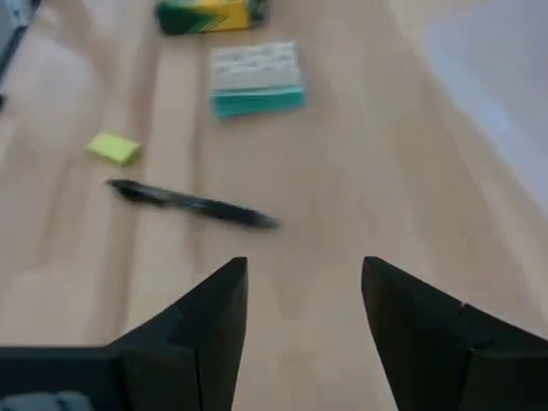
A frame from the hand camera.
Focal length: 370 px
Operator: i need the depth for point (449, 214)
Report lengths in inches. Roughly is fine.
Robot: About 9 in
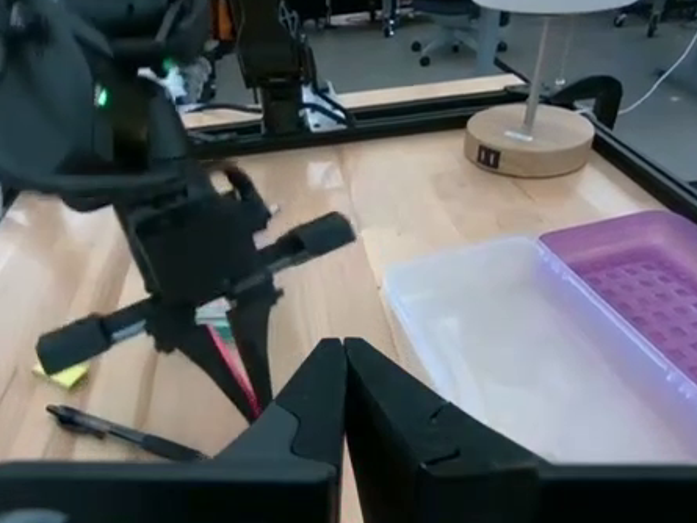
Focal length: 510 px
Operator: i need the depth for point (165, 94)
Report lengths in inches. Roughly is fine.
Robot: About 10 in
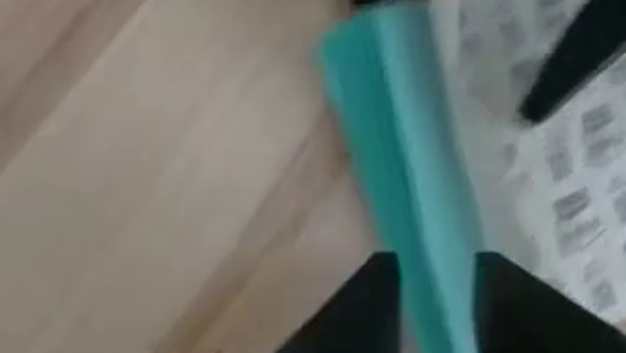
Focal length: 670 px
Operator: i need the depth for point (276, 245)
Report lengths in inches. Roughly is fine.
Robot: About 5 in
